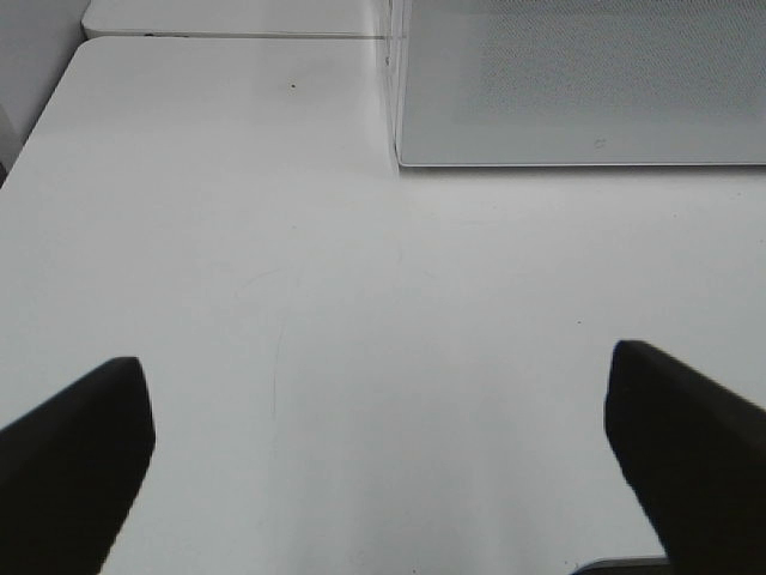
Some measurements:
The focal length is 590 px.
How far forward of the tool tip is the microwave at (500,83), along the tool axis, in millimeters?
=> 386 millimeters
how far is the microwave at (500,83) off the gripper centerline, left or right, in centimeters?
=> right: 10.1 centimeters
